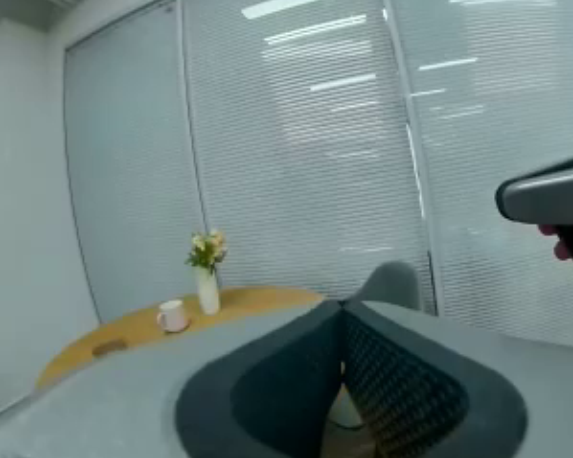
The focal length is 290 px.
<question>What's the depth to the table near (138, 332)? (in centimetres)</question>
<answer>approximately 107 centimetres</answer>
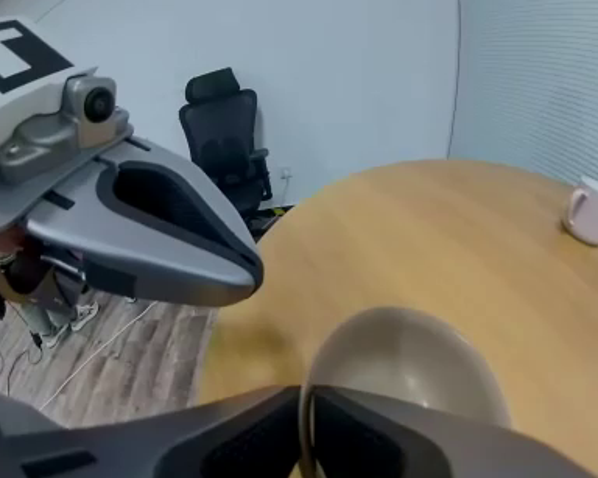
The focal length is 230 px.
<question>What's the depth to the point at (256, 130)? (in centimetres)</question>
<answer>approximately 158 centimetres</answer>
